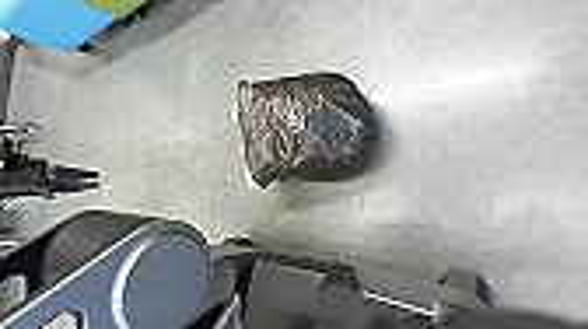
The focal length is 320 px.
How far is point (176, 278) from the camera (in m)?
0.320
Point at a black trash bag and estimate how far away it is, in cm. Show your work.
Pixel: (320, 131)
Opposite edges: (243, 137), (371, 119)
Span in pixels = sqrt((371 - 243)^2 + (137 - 119)^2) = 129 px
Real span ≈ 29.7 cm
Distance = focal length * real span / span in pixels = 320 * 29.7 / 129 = 73.7 cm
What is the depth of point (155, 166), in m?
1.330
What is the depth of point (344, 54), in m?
0.862
